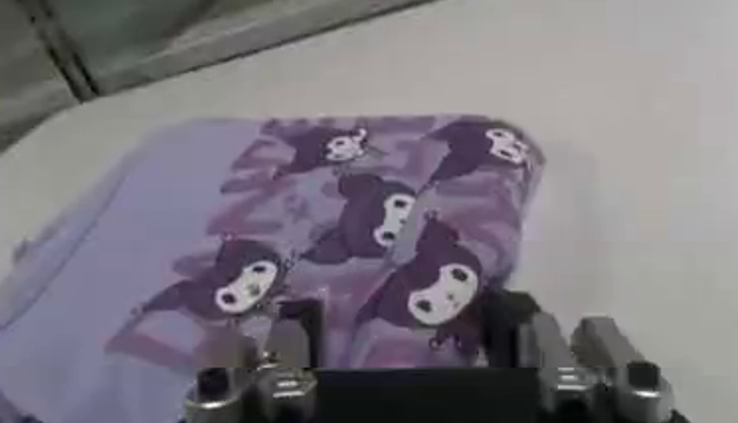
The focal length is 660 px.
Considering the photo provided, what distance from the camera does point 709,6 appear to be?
35.3 centimetres

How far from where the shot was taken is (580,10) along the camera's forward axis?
16.52 inches

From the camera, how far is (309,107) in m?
0.457

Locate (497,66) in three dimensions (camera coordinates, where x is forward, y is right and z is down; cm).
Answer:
(39.5, 7.9, -8.9)

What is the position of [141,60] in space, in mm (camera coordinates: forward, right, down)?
(1152, -400, -267)

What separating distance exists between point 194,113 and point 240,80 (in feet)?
0.178

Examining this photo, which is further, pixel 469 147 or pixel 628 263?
pixel 469 147

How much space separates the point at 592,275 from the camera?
8.81 inches

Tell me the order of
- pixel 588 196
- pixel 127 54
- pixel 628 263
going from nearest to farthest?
pixel 628 263 → pixel 588 196 → pixel 127 54

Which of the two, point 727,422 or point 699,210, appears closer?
point 727,422

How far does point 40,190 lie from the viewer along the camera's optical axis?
532mm

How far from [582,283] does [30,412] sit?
0.205 m

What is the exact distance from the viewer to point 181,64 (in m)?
1.120

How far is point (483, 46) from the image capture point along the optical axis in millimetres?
431

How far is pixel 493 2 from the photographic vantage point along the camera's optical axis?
49.2 cm

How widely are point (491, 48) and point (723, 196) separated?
0.223 m

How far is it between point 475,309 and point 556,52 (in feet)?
0.753

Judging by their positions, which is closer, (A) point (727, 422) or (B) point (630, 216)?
(A) point (727, 422)

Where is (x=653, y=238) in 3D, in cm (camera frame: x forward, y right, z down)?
(22.7, 10.0, 0.9)

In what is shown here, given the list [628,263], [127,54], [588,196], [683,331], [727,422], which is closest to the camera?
[727,422]

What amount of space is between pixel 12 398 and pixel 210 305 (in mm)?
86

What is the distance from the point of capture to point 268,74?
0.562 metres
